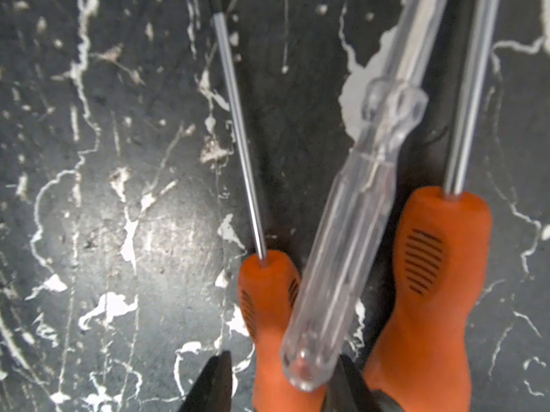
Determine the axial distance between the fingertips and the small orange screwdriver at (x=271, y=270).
1.1 centimeters
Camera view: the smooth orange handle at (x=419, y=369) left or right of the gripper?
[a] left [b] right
[b]
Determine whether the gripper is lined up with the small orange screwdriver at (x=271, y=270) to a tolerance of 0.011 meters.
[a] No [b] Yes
[a]
